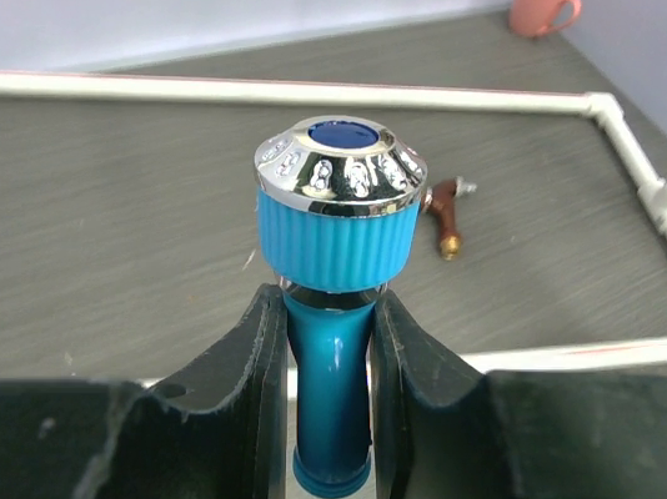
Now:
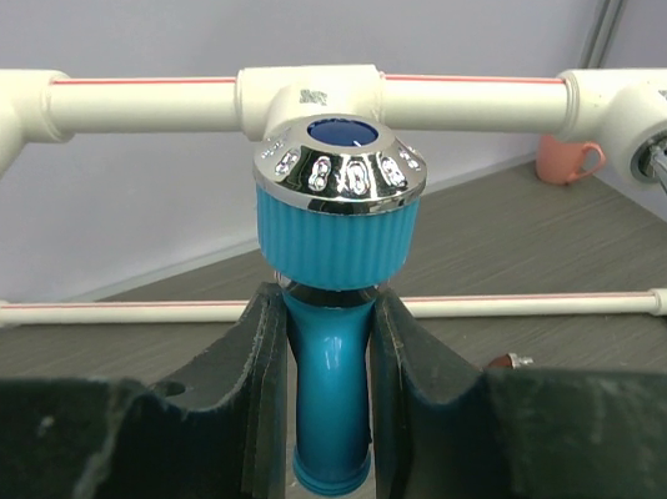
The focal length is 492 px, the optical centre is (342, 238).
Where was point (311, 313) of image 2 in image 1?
moved
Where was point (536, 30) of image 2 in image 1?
out of view
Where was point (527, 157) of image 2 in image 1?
[503, 6]
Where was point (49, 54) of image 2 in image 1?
out of view
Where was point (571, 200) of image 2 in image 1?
[536, 54]
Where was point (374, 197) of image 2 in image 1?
moved
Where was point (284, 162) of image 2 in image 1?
moved
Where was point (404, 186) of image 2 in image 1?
moved
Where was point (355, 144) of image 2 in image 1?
moved
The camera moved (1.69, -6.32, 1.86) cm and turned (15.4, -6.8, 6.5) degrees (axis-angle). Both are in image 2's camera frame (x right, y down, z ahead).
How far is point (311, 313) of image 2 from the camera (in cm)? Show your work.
Match in image 1: it moved, so can't triangulate
Depth: about 11.8 cm
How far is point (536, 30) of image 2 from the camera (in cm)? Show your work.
Match in image 1: out of view, so can't triangulate
Depth: about 76.6 cm
